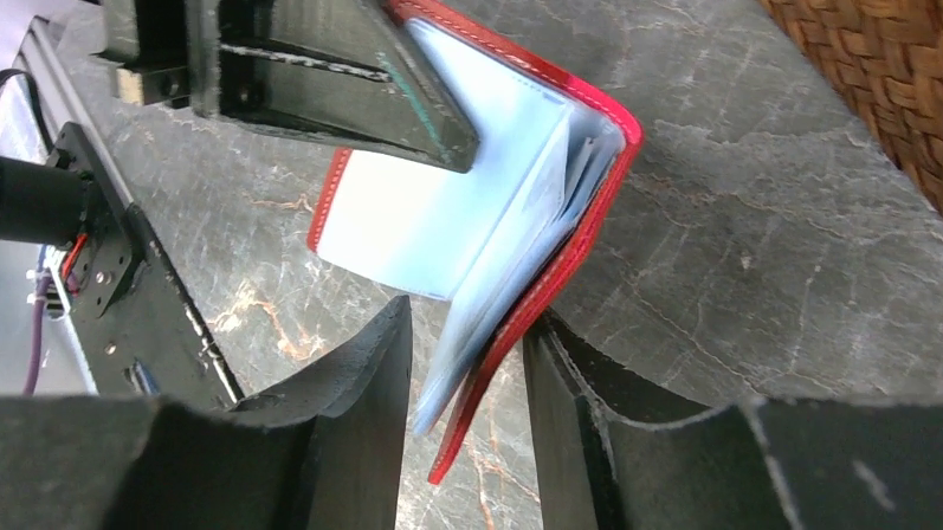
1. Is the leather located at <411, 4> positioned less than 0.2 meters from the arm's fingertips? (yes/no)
Yes
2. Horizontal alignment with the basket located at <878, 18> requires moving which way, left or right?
That's right.
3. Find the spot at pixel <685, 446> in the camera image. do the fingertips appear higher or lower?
In the camera image, the fingertips appear higher than the spot at pixel <685, 446>.
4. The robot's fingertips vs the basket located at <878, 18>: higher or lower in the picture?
In the picture, the robot's fingertips appear lower than the basket located at <878, 18>.
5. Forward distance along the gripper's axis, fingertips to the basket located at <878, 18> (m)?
Close to 0.034 meters.
